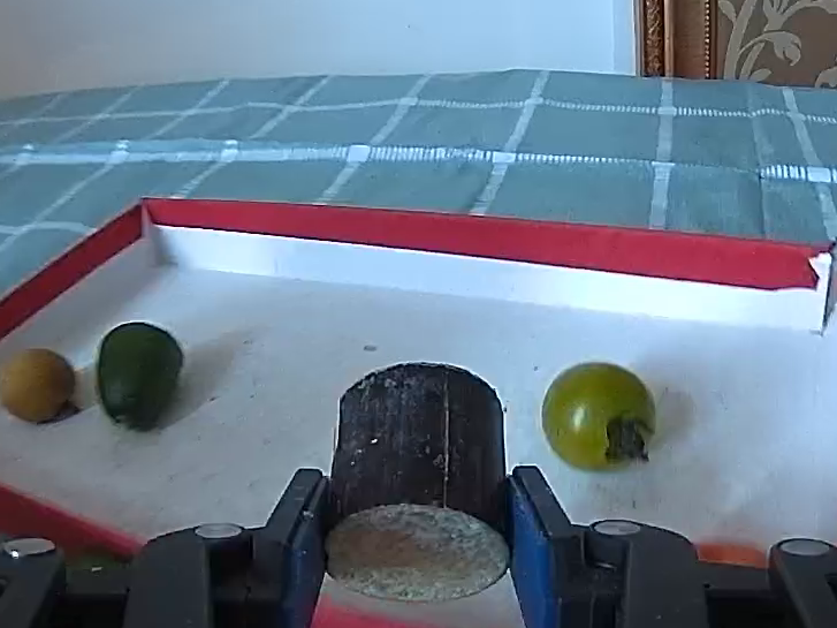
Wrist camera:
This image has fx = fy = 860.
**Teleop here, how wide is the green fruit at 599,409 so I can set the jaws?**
3.3 centimetres

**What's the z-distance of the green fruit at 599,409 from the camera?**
24.4 centimetres

